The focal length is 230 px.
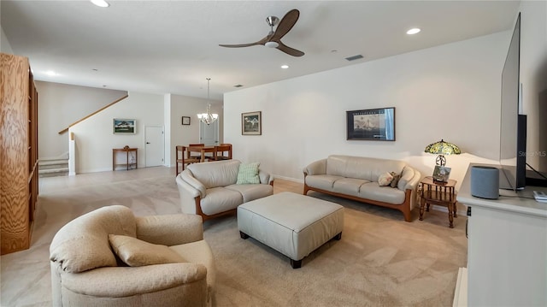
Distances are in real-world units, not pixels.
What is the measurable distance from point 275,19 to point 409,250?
10.1 ft

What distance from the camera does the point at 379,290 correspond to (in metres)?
1.92

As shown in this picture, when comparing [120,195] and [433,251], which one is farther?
[120,195]

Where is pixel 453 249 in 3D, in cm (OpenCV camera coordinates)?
(201, 107, 257)

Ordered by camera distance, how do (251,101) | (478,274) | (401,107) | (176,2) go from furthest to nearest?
(251,101), (401,107), (176,2), (478,274)

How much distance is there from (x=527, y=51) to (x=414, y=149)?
86.7 inches

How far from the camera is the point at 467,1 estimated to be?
2.50 meters

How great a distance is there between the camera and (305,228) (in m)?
2.25

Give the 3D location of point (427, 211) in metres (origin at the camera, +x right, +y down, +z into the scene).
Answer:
(2.57, 0.97, 3.83)

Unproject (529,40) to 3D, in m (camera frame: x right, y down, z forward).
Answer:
(2.28, -1.00, 2.04)

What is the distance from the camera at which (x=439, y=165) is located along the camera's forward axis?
375 cm

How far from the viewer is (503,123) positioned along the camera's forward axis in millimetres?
2277

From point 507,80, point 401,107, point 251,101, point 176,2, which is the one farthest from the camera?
point 251,101

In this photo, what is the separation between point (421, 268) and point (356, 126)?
3.05 metres

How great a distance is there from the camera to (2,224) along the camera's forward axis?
8.00ft

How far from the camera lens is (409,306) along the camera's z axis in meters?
1.74

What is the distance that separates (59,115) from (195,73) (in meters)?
5.55

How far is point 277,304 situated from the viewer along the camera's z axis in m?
1.76

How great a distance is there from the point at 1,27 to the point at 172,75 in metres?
2.82

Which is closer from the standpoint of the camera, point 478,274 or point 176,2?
point 478,274

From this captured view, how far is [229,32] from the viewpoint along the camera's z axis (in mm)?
3221

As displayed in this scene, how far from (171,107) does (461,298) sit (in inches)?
353

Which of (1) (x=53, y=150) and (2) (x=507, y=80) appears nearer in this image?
(2) (x=507, y=80)
